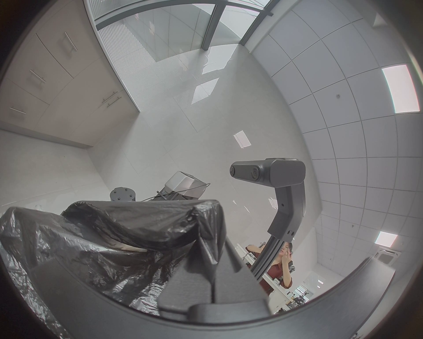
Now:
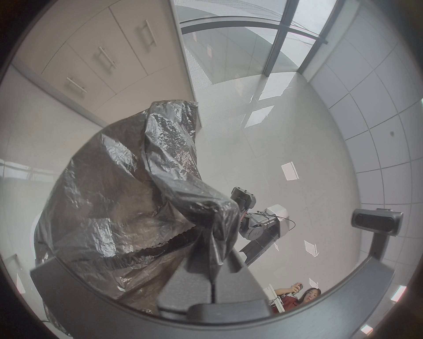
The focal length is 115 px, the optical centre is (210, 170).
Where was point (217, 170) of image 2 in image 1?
[163, 151]
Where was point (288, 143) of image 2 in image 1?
[230, 113]
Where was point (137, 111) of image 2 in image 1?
[71, 113]
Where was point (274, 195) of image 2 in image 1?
[223, 163]
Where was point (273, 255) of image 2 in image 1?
[236, 218]
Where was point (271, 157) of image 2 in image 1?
[213, 129]
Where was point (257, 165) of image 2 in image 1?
[201, 139]
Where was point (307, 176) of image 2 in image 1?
[252, 141]
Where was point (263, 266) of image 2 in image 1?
[230, 230]
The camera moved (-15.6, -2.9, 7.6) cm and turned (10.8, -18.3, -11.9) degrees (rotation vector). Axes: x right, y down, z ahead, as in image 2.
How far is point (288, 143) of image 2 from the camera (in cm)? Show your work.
In image 1: (230, 113)
Lens distortion: too large to triangulate
Depth by eye ~ 119.3 cm
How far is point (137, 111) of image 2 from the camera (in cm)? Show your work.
In image 1: (71, 113)
Lens distortion: too large to triangulate
Depth by eye ~ 67.5 cm
